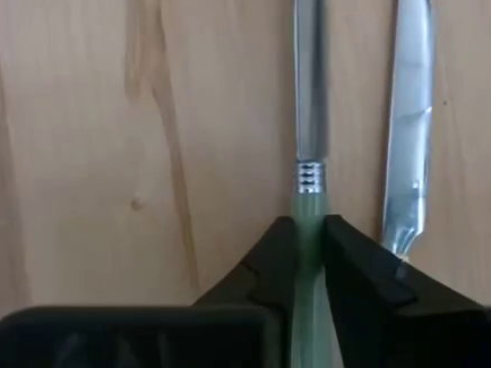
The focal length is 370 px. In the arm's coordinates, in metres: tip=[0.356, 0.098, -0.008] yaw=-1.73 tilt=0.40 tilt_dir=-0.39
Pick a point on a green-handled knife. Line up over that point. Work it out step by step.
Green-handled knife: pixel (308, 131)
Spot straight below the gripper: (303, 227)
Offset right in the picture ~ 0.000 m
Offset up in the picture ~ 0.028 m
Picture right, in the arm's axes = (cos(yaw), sin(yaw)) = (cos(-1.73), sin(-1.73)) = (-0.159, -0.987)
Picture up, in the arm's axes = (-sin(yaw), cos(yaw)) = (0.987, -0.159)
Move = offset right * picture right + offset up * picture up = 0.000 * (-0.159, -0.987) + 0.028 * (0.987, -0.159) = (0.028, -0.004) m
New position = tip + move = (0.356, 0.098) + (0.028, -0.004) = (0.384, 0.094) m
Length of the move = sqrt(0.028**2 + (-0.004)**2) = 0.028 m
Lined up already (within 0.02 m)? 0.028 >= 0.02, so no
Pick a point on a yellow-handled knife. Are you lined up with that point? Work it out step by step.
Yellow-handled knife: pixel (408, 120)
Spot straight below the gripper: (303, 227)
Offset right in the picture ~ 0.031 m
Offset up in the picture ~ 0.033 m
Picture right, in the arm's axes = (cos(yaw), sin(yaw)) = (cos(-1.73), sin(-1.73)) = (-0.159, -0.987)
Picture up, in the arm's axes = (-sin(yaw), cos(yaw)) = (0.987, -0.159)
Move = offset right * picture right + offset up * picture up = 0.031 * (-0.159, -0.987) + 0.033 * (0.987, -0.159) = (0.028, -0.036) m
New position = tip + move = (0.356, 0.098) + (0.028, -0.036) = (0.384, 0.062) m
Length of the move = sqrt(0.028**2 + (-0.036)**2) = 0.046 m
Lined up (within 0.02 m)? 0.046 >= 0.02, so no
